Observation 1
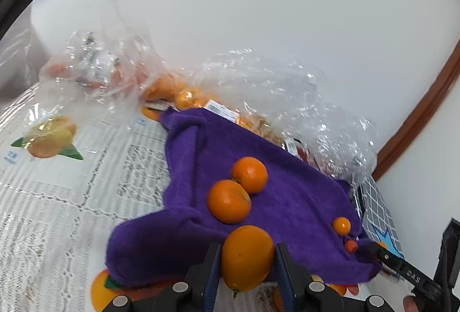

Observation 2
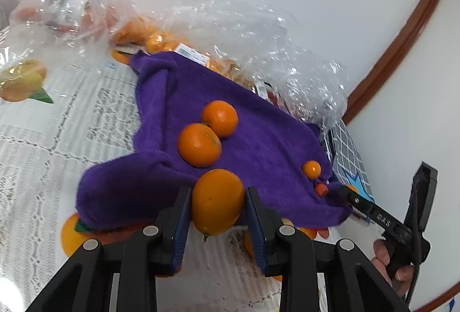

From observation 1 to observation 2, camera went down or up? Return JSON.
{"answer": "down"}
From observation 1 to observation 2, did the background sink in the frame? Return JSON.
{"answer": "no"}
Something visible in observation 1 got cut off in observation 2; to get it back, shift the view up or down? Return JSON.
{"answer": "up"}
